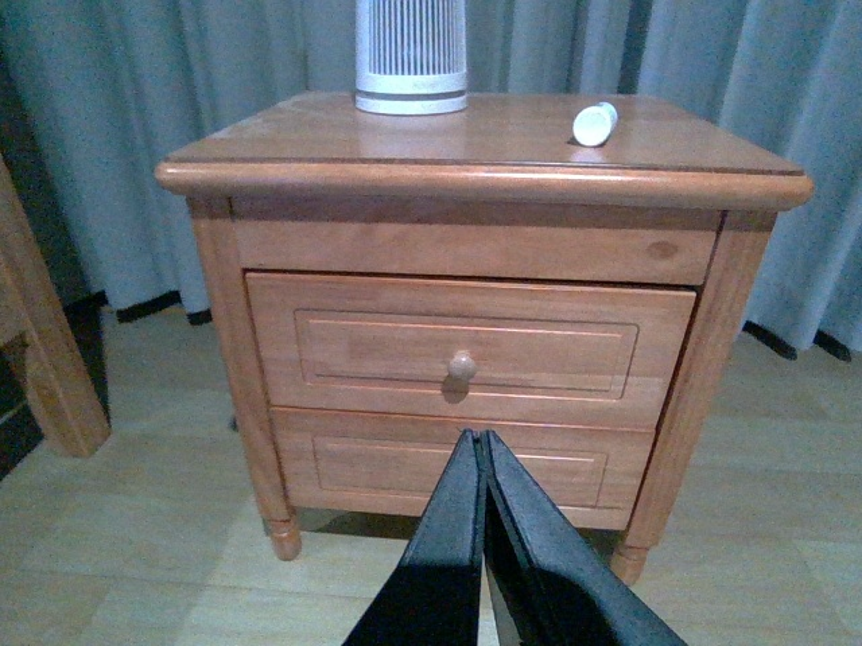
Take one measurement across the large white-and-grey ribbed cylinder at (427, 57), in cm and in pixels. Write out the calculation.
Real size ≈ 12.2 cm
Endpoints: (356, 57), (466, 57)
Size in pixels = 466 - 356 = 110 px
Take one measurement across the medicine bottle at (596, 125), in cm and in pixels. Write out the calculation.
Real size ≈ 3.2 cm
Endpoints: (578, 113), (610, 134)
Size in pixels = √((610 - 578)² + (134 - 113)²) = 38 px
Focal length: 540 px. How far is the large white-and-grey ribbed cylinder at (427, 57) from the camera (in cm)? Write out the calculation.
Distance from the camera = focal length × real size / size in pixels = 540 × 12.2 / 110 = 59.9 cm
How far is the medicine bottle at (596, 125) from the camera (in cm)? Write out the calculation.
Distance from the camera = focal length × real size / size in pixels = 540 × 3.2 / 38 = 45.5 cm
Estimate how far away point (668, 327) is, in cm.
45.7
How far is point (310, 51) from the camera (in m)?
0.878
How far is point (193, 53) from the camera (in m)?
0.936
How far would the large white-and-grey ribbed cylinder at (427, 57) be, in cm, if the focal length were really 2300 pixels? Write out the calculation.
Distance from the camera = focal length × real size / size in pixels = 2300 × 12.2 / 110 = 255.1 cm
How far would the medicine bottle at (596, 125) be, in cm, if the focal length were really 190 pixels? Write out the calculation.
Distance from the camera = focal length × real size / size in pixels = 190 × 3.2 / 38 = 16.0 cm
